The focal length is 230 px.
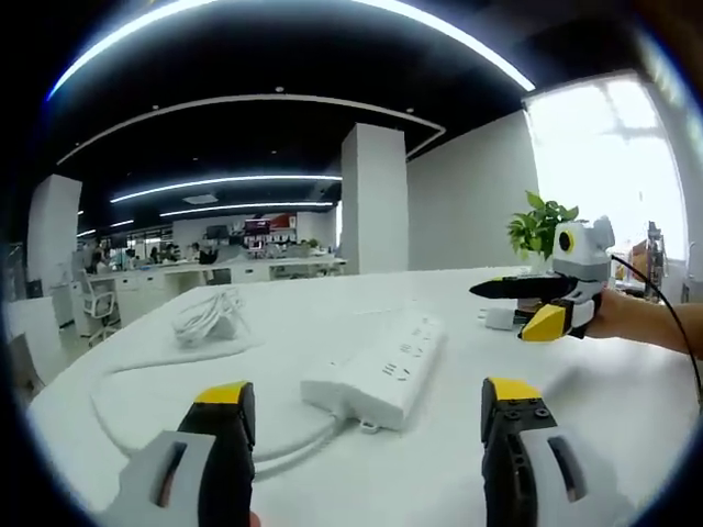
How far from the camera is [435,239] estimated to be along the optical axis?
3476 mm

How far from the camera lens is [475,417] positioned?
0.465 feet

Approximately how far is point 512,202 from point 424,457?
2.78 m

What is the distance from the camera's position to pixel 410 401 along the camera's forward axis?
156mm

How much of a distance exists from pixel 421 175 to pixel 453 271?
3.17m

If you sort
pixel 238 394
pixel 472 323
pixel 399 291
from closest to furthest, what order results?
1. pixel 238 394
2. pixel 472 323
3. pixel 399 291

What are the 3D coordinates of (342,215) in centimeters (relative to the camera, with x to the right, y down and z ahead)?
(-30.1, -89.2, 330.9)

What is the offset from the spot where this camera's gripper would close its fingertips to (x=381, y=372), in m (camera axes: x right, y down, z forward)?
(0.018, 0.028, 0.054)

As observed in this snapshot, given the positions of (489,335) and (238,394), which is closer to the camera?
(238,394)

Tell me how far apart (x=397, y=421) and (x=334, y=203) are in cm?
554.6

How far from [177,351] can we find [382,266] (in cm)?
285.2

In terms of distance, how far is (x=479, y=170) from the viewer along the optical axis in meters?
2.50

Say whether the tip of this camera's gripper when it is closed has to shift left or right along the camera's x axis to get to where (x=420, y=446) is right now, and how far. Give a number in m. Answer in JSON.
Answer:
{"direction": "right", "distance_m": 0.041}

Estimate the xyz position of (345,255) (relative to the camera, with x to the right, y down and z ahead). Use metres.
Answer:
(-0.243, -0.303, 3.250)

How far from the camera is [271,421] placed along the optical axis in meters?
0.14

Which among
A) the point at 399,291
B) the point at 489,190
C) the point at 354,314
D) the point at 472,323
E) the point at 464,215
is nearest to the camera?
the point at 472,323

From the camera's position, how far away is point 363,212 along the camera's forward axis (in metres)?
2.85

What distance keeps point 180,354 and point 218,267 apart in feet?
7.74

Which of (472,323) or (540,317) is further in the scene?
(472,323)

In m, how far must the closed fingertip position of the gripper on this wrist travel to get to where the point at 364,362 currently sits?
0.07

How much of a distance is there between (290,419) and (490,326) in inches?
12.54

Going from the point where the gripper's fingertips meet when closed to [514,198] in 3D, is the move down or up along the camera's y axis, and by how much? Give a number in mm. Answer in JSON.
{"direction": "up", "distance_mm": 932}

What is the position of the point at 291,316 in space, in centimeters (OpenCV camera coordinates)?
(-13.2, 7.4, 41.6)

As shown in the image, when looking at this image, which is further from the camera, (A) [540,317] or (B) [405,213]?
(B) [405,213]

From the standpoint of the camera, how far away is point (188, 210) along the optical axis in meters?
4.25

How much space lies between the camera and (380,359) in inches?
7.69

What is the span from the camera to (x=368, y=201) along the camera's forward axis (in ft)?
9.38
